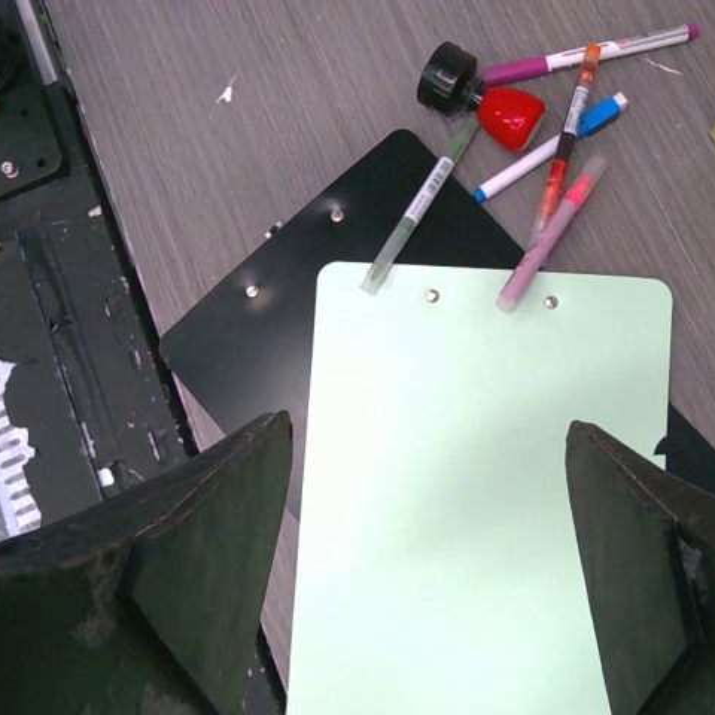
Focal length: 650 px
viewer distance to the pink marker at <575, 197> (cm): 39.8
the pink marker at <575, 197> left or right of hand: right
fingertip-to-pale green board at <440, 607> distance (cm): 27.1
